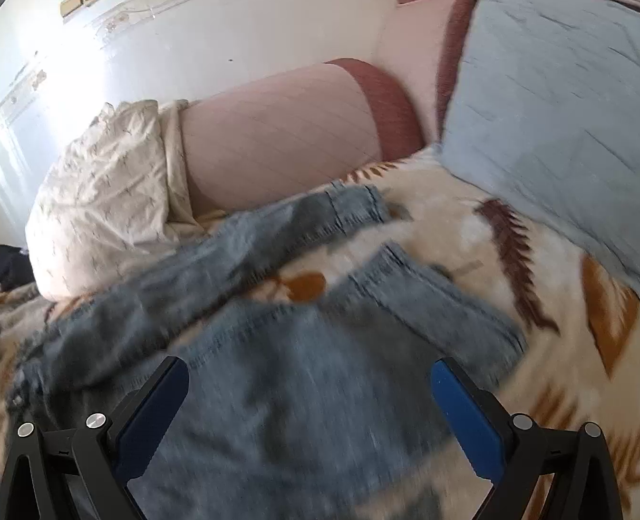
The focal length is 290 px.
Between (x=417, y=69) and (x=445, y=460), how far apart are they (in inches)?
24.55

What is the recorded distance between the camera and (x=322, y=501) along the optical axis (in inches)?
5.06

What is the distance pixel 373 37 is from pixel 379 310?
2.438 ft

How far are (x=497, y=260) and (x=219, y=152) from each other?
0.44 metres

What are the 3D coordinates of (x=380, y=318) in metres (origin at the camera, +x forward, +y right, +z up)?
(0.235, 0.050, -0.048)

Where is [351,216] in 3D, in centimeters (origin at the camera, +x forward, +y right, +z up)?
(34.4, 3.8, 5.2)

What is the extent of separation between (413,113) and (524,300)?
1.424 feet

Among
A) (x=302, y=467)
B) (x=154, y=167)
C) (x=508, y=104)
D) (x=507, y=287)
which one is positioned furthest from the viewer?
(x=154, y=167)

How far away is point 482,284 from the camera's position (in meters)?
0.24

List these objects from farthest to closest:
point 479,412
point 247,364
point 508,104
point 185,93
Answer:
point 185,93 > point 508,104 > point 247,364 > point 479,412

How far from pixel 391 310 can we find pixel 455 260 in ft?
0.32

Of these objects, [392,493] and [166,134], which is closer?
[392,493]

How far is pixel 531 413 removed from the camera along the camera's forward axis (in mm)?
137

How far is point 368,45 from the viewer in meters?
0.62

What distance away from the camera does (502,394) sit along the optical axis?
15.5cm

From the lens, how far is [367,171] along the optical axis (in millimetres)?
480

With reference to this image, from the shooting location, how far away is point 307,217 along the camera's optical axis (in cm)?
33.2

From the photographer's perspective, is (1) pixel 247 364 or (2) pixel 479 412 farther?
(1) pixel 247 364

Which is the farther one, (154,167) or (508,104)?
(154,167)

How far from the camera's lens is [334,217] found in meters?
0.34

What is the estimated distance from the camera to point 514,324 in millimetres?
184

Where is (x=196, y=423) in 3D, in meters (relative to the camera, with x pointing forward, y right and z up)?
(0.189, -0.097, -0.129)

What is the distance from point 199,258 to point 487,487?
370 mm
